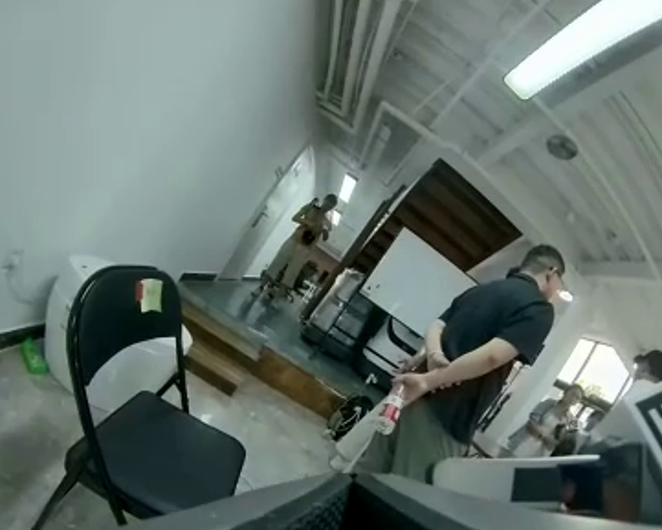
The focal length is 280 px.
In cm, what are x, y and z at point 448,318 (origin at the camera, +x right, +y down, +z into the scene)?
(52.0, 22.1, 114.6)

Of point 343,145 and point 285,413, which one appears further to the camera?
point 343,145

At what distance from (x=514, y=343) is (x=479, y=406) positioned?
244 mm

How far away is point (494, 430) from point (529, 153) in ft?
10.285

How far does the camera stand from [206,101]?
1504 millimetres

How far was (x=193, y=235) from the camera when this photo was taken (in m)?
2.282

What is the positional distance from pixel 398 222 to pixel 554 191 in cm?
179.4

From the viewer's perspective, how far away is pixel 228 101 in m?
1.684

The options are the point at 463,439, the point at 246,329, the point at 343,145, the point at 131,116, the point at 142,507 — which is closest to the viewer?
the point at 142,507

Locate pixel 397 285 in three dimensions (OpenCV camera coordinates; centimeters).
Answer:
(70.4, 20.2, 291.8)

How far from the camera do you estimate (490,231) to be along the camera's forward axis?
3160mm

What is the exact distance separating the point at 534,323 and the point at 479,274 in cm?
289.8

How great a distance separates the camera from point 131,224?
57.90 inches

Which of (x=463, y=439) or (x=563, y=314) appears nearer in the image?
(x=463, y=439)

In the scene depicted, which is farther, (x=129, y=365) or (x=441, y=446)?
(x=129, y=365)

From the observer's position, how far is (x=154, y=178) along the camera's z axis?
4.859 ft

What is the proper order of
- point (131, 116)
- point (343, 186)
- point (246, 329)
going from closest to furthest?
point (131, 116), point (246, 329), point (343, 186)

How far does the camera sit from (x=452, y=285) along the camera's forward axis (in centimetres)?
294.3

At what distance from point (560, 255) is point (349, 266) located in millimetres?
3294

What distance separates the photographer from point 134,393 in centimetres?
98.2

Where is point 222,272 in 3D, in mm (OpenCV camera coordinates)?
(-1339, 57, 3376)

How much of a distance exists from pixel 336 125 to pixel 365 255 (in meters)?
1.808

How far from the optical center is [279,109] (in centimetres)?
234.6
